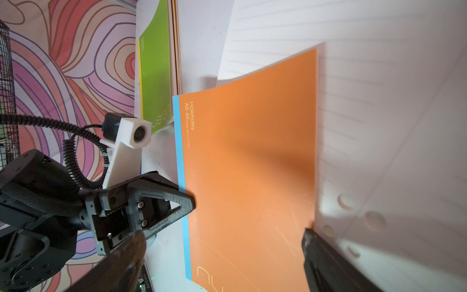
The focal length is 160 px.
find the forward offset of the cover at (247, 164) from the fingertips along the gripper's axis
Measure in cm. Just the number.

5.1

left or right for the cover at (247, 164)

right

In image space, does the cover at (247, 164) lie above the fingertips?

yes

